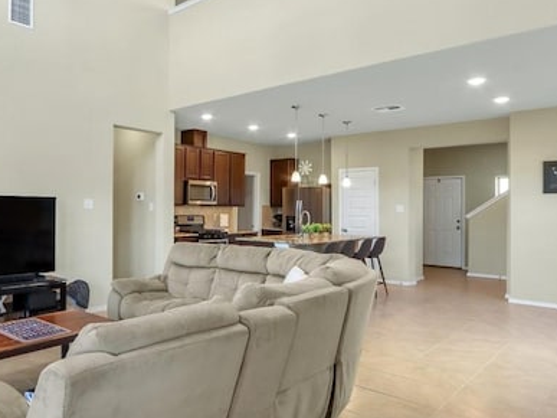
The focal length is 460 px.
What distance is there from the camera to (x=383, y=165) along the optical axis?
813cm

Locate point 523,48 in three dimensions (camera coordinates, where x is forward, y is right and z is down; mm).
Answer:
(4034, 1940, -1299)

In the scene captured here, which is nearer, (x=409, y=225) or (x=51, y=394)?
(x=51, y=394)

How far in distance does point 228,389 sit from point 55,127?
13.4 ft

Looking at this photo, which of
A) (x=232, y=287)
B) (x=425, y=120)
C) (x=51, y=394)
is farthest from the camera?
(x=425, y=120)

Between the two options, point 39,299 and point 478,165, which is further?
point 478,165

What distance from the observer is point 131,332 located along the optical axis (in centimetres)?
132

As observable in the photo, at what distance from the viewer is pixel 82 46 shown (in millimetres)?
4967

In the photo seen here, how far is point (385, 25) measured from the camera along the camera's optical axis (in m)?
4.26

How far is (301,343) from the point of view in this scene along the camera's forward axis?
2.11 metres

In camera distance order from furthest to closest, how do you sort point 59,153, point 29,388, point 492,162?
point 492,162, point 59,153, point 29,388

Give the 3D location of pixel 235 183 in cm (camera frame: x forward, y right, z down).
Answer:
(870, -85, -48)

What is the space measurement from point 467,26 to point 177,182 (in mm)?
4831

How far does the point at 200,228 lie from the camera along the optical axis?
25.4 feet

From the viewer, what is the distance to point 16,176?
172 inches

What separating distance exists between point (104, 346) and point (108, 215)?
4.31 metres

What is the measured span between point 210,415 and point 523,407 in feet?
8.11

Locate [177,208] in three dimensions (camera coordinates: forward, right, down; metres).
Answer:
(7.90, -1.80, -0.01)

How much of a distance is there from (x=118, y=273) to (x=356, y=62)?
176 inches

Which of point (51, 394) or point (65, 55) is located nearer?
point (51, 394)

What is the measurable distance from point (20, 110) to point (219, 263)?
262cm

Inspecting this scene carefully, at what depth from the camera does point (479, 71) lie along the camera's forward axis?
4.64 meters

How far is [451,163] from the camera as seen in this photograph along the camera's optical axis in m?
10.5
